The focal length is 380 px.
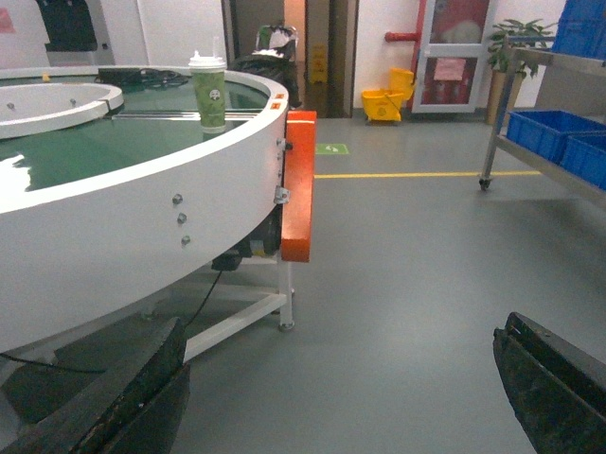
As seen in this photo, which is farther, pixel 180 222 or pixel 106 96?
pixel 106 96

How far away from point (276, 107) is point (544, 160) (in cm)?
164.4

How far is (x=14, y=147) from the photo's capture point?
911mm

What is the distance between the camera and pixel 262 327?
4.978 ft

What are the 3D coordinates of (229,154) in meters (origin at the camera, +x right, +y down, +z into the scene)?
(-0.171, -0.172, 0.800)

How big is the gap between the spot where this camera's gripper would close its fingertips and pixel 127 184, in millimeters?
625

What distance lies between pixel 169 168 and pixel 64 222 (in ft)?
0.619

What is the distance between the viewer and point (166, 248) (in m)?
0.725

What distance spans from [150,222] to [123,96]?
0.966 meters

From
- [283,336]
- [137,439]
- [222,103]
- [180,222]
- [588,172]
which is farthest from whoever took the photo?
[588,172]

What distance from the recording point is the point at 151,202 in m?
0.672

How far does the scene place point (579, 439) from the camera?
7.6 cm

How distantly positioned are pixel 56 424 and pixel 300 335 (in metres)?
1.460

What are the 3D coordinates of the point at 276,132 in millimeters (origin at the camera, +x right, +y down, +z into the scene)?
(-93, -272, 1003)

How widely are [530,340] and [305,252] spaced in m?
1.019

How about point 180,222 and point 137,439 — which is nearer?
point 137,439

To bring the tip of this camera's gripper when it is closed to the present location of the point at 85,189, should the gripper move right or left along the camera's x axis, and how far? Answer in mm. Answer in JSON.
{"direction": "left", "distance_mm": 362}

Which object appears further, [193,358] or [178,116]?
[193,358]

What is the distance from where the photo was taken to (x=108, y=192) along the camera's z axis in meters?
0.612

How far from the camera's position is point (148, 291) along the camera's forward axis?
72.7 cm

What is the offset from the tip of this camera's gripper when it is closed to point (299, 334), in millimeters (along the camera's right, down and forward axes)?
(-56, 358, 1387)

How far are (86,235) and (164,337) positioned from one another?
0.615 meters

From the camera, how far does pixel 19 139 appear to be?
96.2 cm

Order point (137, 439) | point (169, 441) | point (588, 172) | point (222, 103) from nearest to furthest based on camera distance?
point (137, 439) → point (169, 441) → point (222, 103) → point (588, 172)

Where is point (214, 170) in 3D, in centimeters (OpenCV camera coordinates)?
(-19.6, -13.3, 77.3)

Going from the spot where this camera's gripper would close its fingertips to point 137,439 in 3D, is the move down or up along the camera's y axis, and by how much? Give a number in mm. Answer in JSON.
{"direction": "down", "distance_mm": 19}

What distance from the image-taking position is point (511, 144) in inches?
90.63
